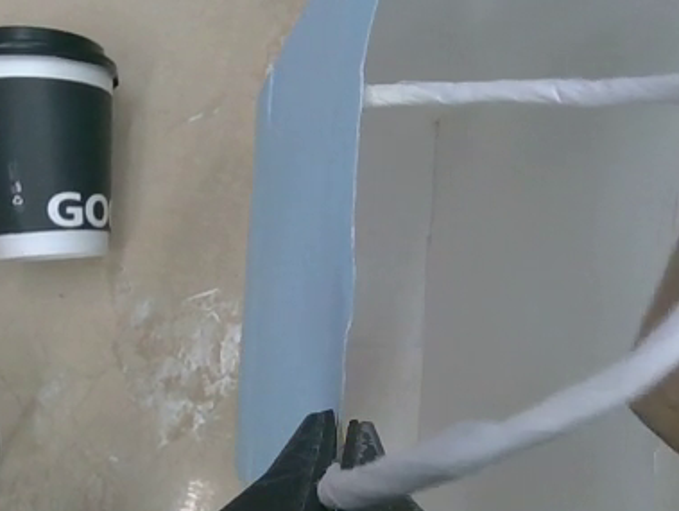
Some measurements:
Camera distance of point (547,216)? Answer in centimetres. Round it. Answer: Roughly 26 centimetres.
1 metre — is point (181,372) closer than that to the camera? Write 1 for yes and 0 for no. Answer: 1
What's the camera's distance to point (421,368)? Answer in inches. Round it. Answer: Point (421,368) sits about 11 inches away.
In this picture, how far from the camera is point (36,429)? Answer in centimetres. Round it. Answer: 43 centimetres, roughly.
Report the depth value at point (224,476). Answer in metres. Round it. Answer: Estimated at 0.43 metres.
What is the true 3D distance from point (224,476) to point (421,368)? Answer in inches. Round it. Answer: They're about 8 inches apart.
